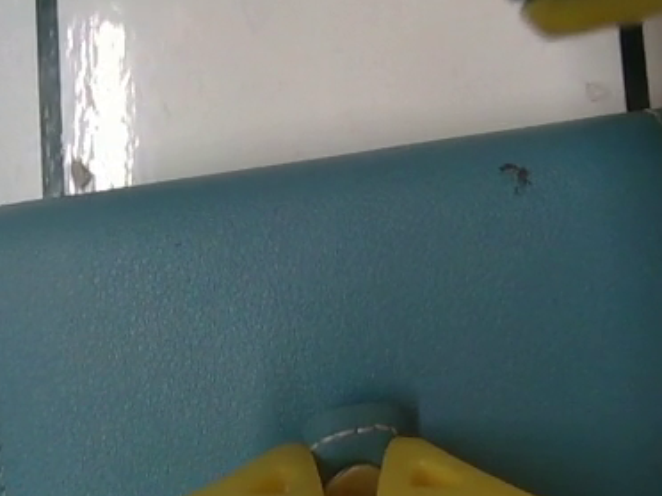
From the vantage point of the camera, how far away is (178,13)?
0.122 meters

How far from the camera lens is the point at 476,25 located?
117mm

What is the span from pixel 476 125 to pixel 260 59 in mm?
38

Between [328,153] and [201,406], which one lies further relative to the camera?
[328,153]

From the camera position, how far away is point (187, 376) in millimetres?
98

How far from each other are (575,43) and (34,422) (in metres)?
0.103

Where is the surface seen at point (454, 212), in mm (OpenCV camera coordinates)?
(17, -5, 95)

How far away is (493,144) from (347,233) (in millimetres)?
24

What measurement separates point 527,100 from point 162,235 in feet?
0.207

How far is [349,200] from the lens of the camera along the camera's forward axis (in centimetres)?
9.6

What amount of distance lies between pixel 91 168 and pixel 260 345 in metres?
0.049

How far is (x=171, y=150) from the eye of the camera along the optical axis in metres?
0.121

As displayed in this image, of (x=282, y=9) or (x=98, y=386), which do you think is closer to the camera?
(x=98, y=386)

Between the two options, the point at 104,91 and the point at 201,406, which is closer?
the point at 201,406

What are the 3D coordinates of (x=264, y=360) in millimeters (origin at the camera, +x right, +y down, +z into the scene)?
(-9, 15, 97)

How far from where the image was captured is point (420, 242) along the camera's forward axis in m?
0.095

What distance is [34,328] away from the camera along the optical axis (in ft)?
0.329

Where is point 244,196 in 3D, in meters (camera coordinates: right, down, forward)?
(-0.012, -0.007, 0.098)

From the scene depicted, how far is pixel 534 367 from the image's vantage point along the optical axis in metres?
0.094

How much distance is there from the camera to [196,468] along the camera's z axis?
99 mm
